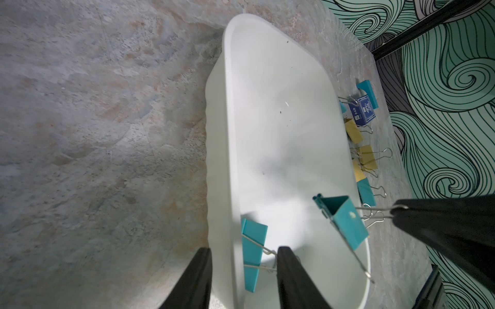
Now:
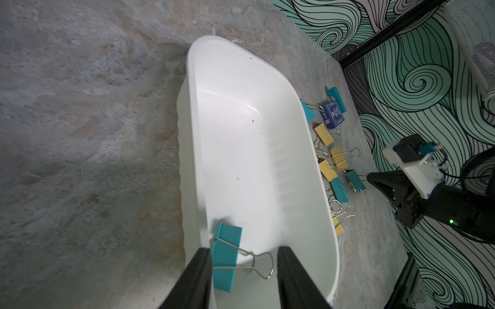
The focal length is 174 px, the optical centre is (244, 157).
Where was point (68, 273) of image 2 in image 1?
[96, 257]
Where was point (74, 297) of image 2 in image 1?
[101, 282]
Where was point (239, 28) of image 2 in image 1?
[270, 10]
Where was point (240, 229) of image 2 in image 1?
[265, 227]
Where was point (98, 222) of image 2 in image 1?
[126, 208]
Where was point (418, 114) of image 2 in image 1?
[461, 115]
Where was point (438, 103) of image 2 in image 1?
[488, 104]
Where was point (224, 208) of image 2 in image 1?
[250, 204]
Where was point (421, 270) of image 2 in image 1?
[445, 284]
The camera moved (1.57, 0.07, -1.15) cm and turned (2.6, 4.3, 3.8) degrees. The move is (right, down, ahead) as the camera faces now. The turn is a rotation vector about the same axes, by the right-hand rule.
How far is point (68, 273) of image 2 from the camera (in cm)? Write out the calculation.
Match in image 1: (96, 257)
Lens distortion: small, but non-square pixels can throw off triangulation
Depth ≈ 10.9 cm
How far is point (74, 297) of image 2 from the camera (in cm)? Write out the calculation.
Match in image 1: (101, 282)
Lens distortion: small, but non-square pixels can throw off triangulation
Depth ≈ 10.7 cm
